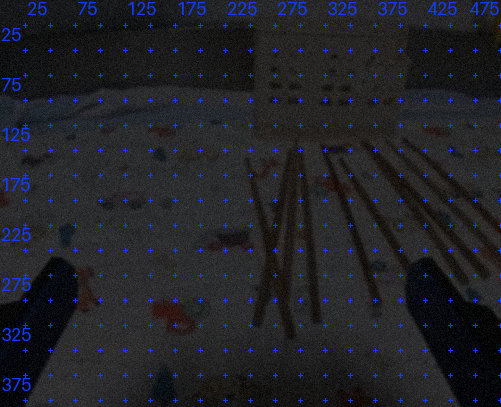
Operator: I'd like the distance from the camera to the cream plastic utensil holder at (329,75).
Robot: Relative to the camera, the cream plastic utensil holder at (329,75) sits at a depth of 45.1 cm.
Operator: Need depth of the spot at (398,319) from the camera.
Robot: The scene depth at the spot at (398,319) is 30.3 cm.
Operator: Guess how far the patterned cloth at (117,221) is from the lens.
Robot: The estimated depth of the patterned cloth at (117,221) from the camera is 38.0 cm.
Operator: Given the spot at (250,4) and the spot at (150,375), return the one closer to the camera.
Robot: Comparing the spot at (250,4) and the spot at (150,375), the smaller distance from the camera belongs to the spot at (150,375).
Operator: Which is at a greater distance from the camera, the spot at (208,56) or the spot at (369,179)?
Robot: Ranking the spot at (208,56) and the spot at (369,179) by depth, the farther comes out as the spot at (208,56).
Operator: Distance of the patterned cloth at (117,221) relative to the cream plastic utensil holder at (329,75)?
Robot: The 3D distance between the cream plastic utensil holder at (329,75) and the patterned cloth at (117,221) comes to 28.5 cm.
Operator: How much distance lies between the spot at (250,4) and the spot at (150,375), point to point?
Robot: The estimated distance from the spot at (150,375) to the spot at (250,4) is 48.5 cm.
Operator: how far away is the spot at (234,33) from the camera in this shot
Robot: The camera sees the spot at (234,33) at a depth of 52.2 cm.
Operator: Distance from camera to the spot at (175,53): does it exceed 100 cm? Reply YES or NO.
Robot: NO
